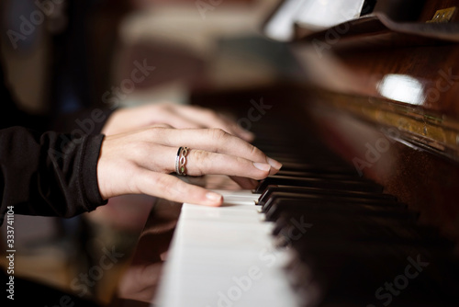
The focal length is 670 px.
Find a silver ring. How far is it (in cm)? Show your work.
Pixel: (181, 161)
Edges: (180, 175), (183, 147)
Span in pixels = √((183 − 180)² + (175 − 147)²) = 28 px
True span ≈ 1.9 cm
Distance from the camera = focal length × true span / span in pixels = 670 × 1.9 / 28 = 45.5 cm
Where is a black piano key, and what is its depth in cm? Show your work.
Pixel: (332, 210)
Edges: (266, 204), (417, 213)
Span in pixels = √((417 − 266)² + (213 − 204)²) = 151 px
True span ≈ 9.8 cm
Distance from the camera = focal length × true span / span in pixels = 670 × 9.8 / 151 = 43.5 cm
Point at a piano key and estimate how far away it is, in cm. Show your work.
Pixel: (319, 184)
Edges: (260, 182), (381, 187)
Span in pixels = √((381 − 260)² + (187 − 182)²) = 121 px
True span ≈ 8.7 cm
Distance from the camera = focal length × true span / span in pixels = 670 × 8.7 / 121 = 48.2 cm
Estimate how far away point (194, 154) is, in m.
0.460
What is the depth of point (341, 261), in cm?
37.0
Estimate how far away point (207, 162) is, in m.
0.459
